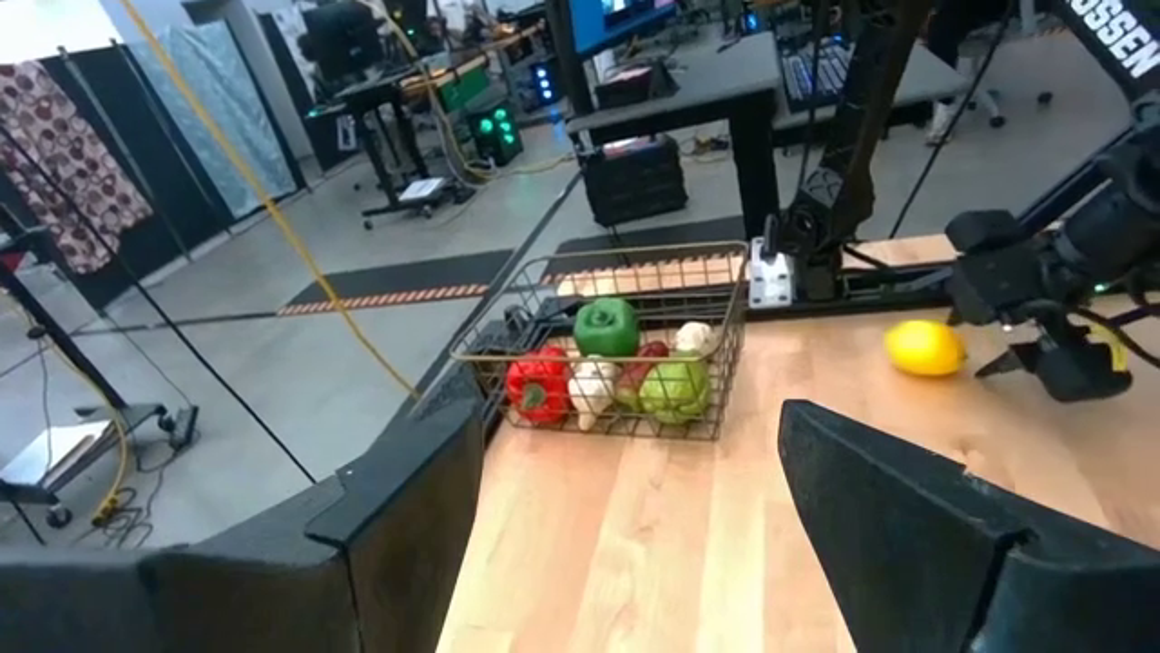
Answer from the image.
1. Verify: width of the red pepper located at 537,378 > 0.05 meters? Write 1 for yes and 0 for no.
1
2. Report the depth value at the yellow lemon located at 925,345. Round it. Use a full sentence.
The yellow lemon located at 925,345 lies at roughly 56 centimeters from the camera.
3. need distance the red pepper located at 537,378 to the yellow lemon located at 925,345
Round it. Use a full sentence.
The distance from the red pepper located at 537,378 to the yellow lemon located at 925,345 is 39 centimeters.
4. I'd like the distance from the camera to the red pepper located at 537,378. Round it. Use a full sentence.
The camera sees the red pepper located at 537,378 at a depth of 64 centimeters.
